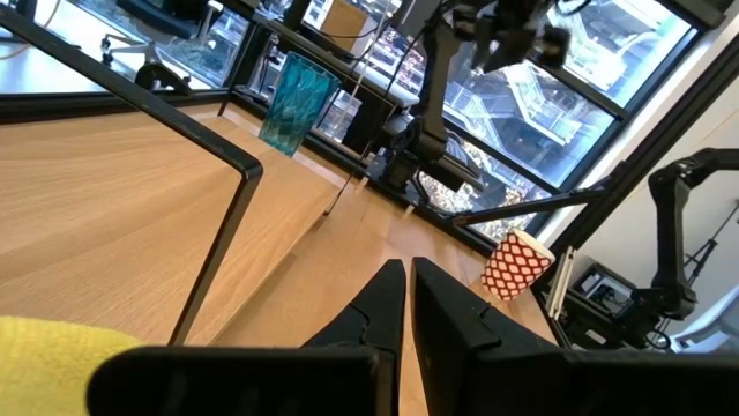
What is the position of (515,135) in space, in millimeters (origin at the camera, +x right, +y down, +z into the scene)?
(817, -435, 2132)

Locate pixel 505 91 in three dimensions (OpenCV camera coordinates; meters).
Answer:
(0.732, -0.663, 2.059)

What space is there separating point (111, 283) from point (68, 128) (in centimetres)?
21.0

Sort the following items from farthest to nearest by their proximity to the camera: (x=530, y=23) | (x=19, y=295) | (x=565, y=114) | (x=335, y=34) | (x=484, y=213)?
(x=565, y=114) → (x=335, y=34) → (x=484, y=213) → (x=530, y=23) → (x=19, y=295)

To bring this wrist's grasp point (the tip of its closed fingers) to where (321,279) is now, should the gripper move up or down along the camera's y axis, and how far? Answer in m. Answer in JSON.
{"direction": "down", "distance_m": 0.053}

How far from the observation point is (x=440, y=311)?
0.071 m

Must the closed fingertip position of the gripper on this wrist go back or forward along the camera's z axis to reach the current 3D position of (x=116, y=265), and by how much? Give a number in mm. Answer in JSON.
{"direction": "forward", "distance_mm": 116}

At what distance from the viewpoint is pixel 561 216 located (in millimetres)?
770

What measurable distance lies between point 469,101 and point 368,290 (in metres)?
2.165

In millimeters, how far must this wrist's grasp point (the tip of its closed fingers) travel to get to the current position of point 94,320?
178

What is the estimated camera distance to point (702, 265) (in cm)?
276.3

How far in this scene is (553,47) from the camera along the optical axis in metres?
0.522

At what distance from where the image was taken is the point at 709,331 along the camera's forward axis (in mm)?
2285

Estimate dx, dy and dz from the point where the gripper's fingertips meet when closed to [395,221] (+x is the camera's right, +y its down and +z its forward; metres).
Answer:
(0.030, -0.002, 0.560)

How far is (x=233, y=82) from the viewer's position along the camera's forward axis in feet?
2.476

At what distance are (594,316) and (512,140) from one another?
5.062ft

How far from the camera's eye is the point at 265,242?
31.6 cm

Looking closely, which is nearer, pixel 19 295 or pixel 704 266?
pixel 19 295

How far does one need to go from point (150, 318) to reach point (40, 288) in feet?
0.176

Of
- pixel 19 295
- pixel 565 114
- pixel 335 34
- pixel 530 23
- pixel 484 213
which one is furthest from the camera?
pixel 565 114

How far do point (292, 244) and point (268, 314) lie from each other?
0.064m

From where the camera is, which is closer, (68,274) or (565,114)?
(68,274)

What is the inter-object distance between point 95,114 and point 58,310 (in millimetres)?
325

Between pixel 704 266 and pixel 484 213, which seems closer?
pixel 484 213

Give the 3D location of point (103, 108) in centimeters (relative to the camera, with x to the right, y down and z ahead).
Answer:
(-32.1, -12.4, 44.1)

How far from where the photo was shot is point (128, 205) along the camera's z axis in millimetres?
277

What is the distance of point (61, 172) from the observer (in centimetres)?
27.1
